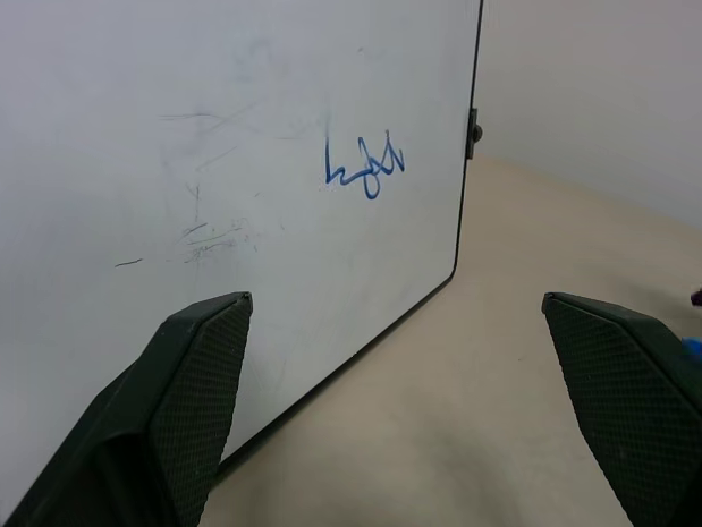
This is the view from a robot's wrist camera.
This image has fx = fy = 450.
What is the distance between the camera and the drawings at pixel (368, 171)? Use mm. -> The depth is 196 millimeters.
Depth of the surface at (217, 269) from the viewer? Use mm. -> The camera is 137 millimeters from the surface at (217, 269).
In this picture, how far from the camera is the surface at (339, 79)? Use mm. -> It's about 169 millimeters away.
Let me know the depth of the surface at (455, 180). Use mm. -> About 280 millimeters from the camera.
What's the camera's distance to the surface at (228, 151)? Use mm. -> Its depth is about 132 millimeters.
